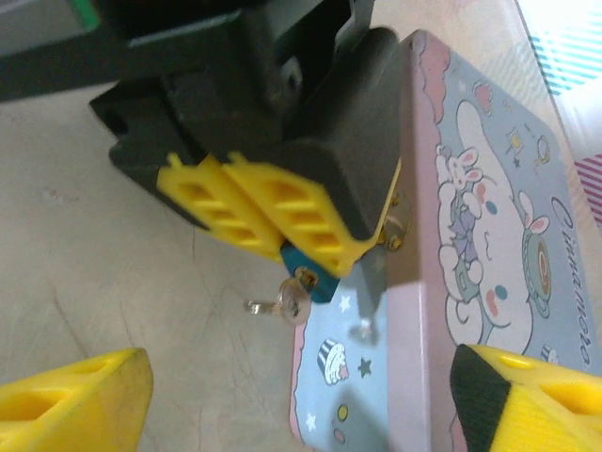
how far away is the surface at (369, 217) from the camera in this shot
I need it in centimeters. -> 8.3 cm
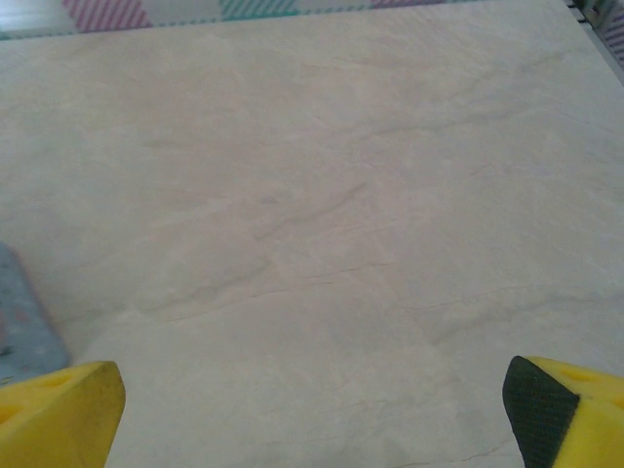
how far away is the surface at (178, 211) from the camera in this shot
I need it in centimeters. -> 29.5 cm
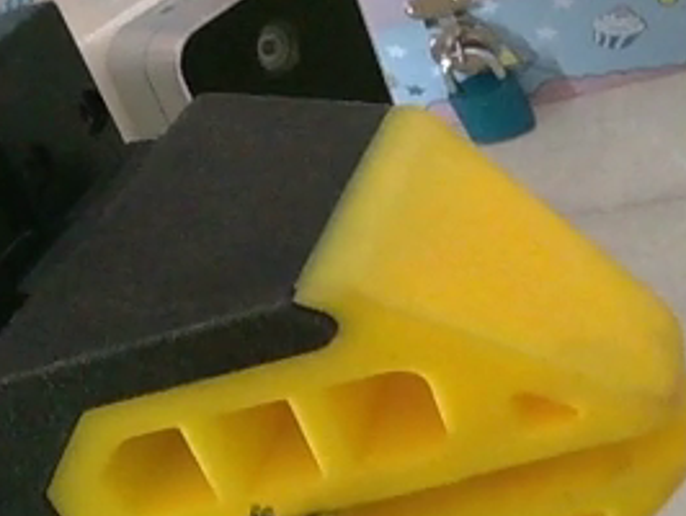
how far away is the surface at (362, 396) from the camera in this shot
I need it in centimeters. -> 9.6 cm
